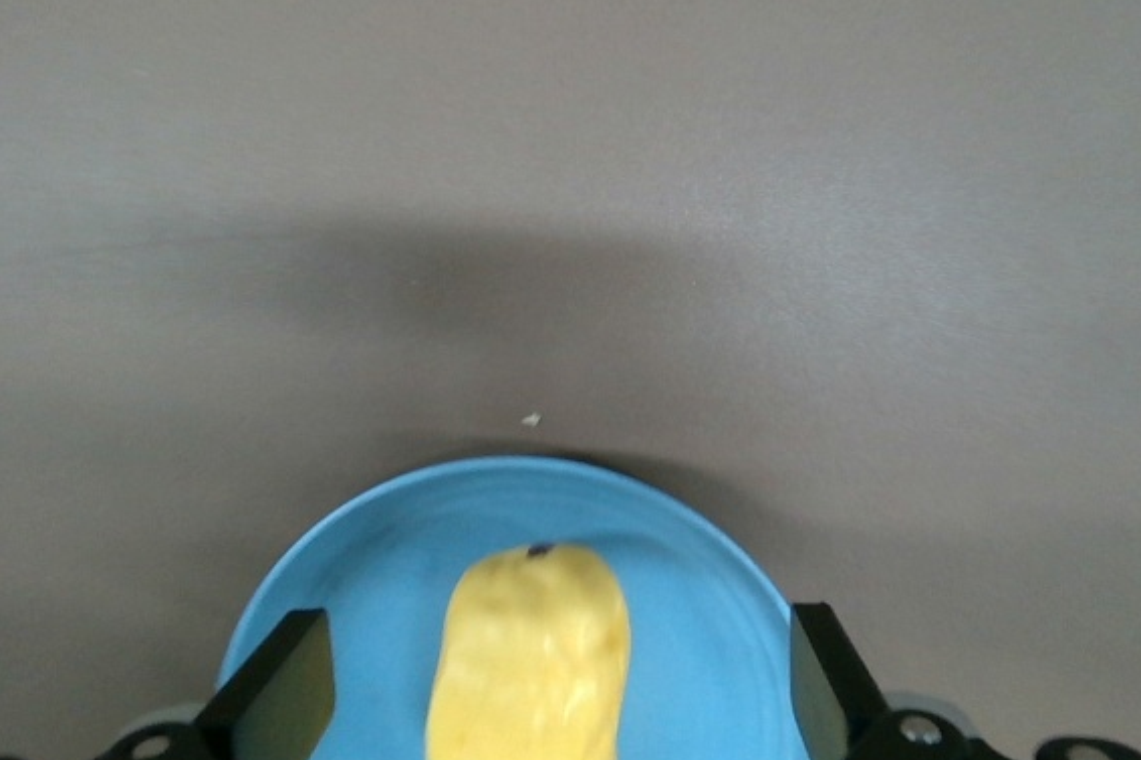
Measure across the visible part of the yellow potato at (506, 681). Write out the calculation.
Physical span ≈ 5.3 cm
Edge pixels: (436, 673), (622, 695)
Span in pixels = √((622 - 436)² + (695 - 673)²) = 187 px
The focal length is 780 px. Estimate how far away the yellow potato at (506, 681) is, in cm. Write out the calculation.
Distance from the camera = focal length × physical span / span in pixels = 780 × 5.3 / 187 = 22.1 cm
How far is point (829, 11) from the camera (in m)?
0.245
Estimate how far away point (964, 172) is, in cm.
24.6
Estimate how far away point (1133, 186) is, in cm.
24.3
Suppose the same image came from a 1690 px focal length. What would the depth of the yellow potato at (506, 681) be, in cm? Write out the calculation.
Distance from the camera = focal length × physical span / span in pixels = 1690 × 5.3 / 187 = 47.9 cm
